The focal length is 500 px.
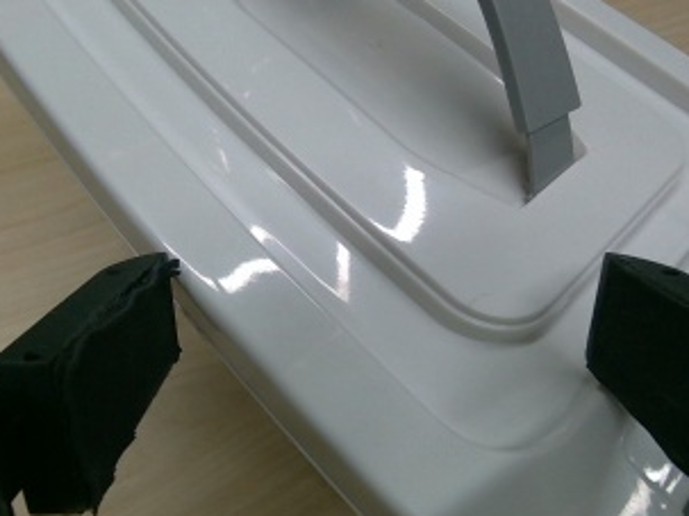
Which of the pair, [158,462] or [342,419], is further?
[158,462]

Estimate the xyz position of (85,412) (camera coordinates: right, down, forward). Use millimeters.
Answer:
(-34, 20, 65)

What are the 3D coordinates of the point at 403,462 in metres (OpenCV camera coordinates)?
(0.010, 0.035, 0.085)

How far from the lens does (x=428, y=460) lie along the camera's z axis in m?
0.086

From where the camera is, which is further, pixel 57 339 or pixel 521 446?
pixel 521 446

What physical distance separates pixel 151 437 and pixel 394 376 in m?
0.147

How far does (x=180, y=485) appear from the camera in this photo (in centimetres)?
19.3

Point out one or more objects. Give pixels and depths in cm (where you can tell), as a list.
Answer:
- lid (403, 244)
- grey handle (535, 85): 13.5 cm

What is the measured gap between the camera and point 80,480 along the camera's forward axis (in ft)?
0.211

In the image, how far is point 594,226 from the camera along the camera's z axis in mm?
146

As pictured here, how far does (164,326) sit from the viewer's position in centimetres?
8.7

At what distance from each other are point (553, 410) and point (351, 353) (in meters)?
0.043

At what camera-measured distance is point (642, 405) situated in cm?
8.6

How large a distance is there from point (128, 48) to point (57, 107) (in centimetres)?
4.2

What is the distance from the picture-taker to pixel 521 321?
114mm

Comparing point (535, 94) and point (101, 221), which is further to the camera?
point (101, 221)

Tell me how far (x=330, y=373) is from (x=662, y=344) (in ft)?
0.183

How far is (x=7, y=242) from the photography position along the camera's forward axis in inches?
9.04
